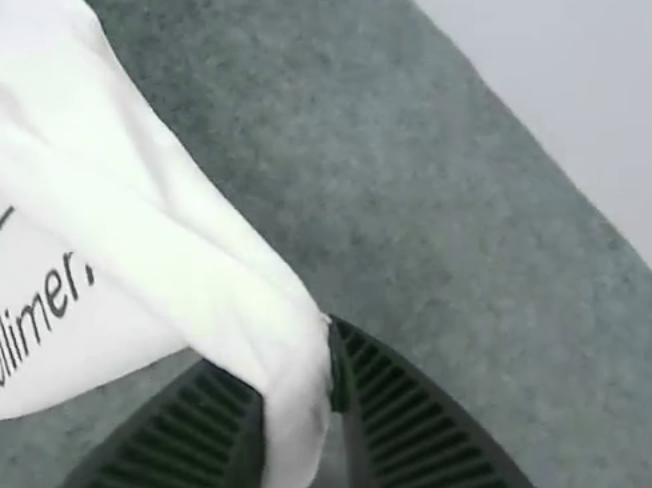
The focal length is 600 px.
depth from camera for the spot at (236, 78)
362 millimetres
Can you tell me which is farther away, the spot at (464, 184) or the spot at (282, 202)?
The spot at (464, 184)
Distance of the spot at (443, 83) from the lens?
433 millimetres
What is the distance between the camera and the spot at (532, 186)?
462 millimetres
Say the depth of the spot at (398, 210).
402 millimetres
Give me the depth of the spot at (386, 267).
393 millimetres
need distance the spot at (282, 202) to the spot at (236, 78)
79 millimetres
